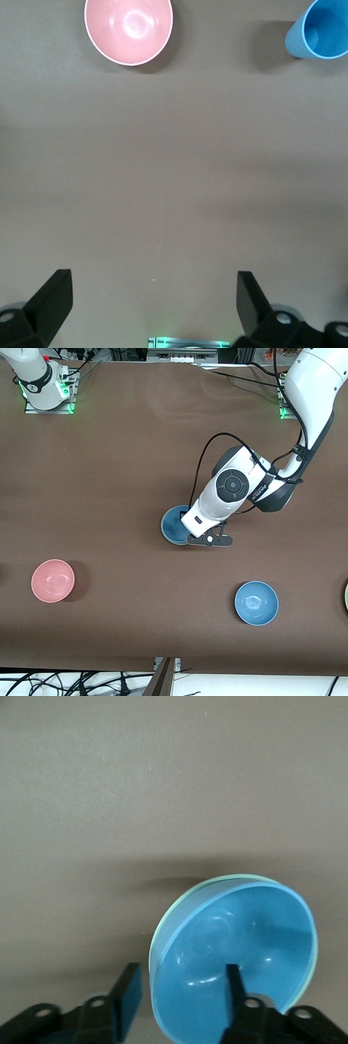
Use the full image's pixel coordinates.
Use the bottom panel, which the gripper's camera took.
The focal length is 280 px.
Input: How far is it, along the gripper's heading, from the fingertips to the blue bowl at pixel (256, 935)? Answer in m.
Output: 0.075 meters
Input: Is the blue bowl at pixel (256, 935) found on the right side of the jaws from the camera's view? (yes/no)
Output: Yes
